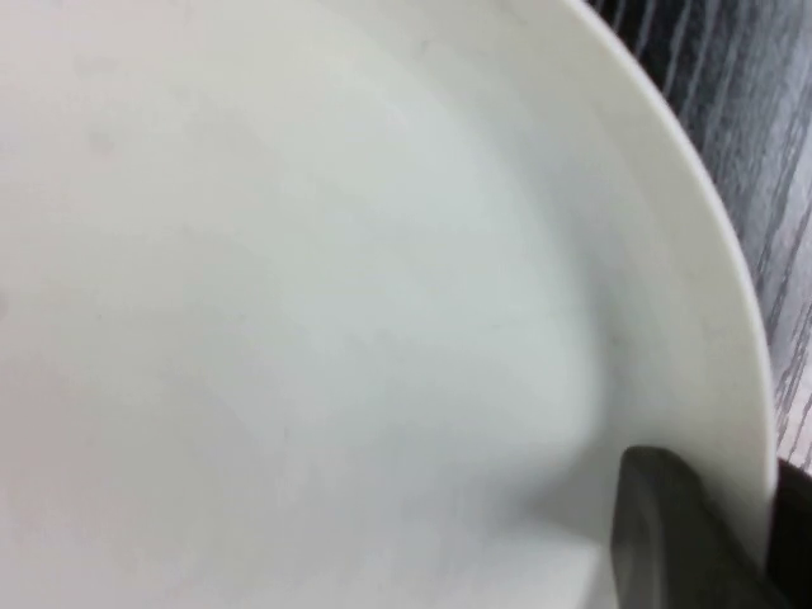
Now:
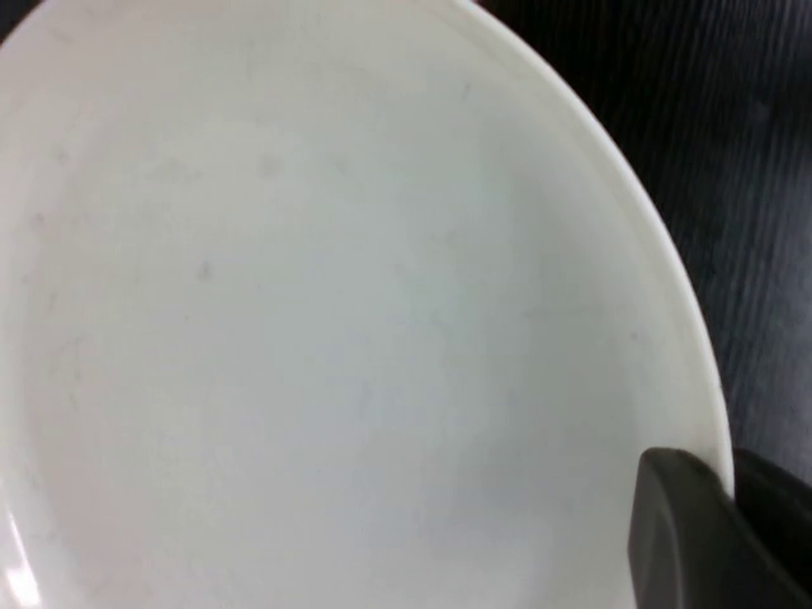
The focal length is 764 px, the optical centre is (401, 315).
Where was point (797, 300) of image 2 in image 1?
out of view
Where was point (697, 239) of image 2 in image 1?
out of view
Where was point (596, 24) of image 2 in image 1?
out of view
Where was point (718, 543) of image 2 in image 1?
on the gripper
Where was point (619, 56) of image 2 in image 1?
out of view
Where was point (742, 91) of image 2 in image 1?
out of view
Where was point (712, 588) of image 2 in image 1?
on the gripper
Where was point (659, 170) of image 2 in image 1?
out of view
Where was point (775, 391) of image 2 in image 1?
out of view
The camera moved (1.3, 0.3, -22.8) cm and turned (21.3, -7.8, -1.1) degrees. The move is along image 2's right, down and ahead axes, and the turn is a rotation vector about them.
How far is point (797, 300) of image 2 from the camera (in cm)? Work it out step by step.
In image 1: out of view, so can't triangulate
Estimated depth ~ 32.6 cm
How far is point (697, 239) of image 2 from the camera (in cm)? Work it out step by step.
In image 1: out of view, so can't triangulate
Estimated depth ~ 33.3 cm
